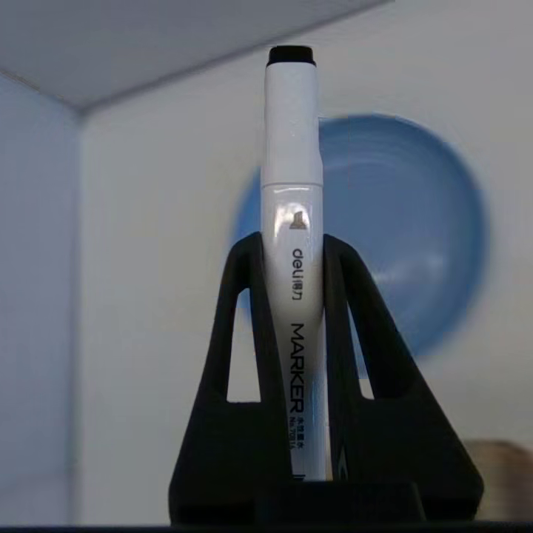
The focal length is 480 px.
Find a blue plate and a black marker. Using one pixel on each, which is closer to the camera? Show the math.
Blue plate: pixel (408, 221), depth ~ 36.7 cm
Black marker: pixel (292, 221), depth ~ 11.3 cm
Compare the depths: 11.3 < 36.7
Answer: black marker
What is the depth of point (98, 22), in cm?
43.5
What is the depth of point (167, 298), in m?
0.471
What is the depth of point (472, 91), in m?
0.363
